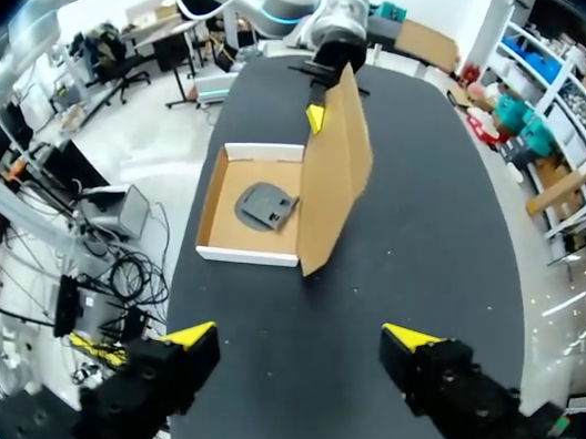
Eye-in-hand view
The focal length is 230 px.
**Question:** Say the depth of the surface at (345, 77). In cm, please.
**Answer:** 23.2 cm

**Question:** Looking at this photo, is the surface at (128, 128) or the surface at (369, 65) farther from where the picture was taken?
**Answer:** the surface at (128, 128)

**Question:** So how far is the surface at (323, 230) from the surface at (369, 65)? In cm, please.
**Answer:** 73.9 cm

**Question:** please estimate depth for the surface at (230, 59)
In cm, please.
**Answer:** 134.4 cm

**Question:** Which is closer: the surface at (323, 230), the surface at (398, 314)?
**Answer:** the surface at (323, 230)

**Question:** Range to the surface at (229, 284)? In cm, please.
**Answer:** 31.8 cm

**Question:** How far would I have to move to get from the surface at (128, 128) to the surface at (398, 314) in a straight line? In cm, please.
**Answer:** 242.3 cm

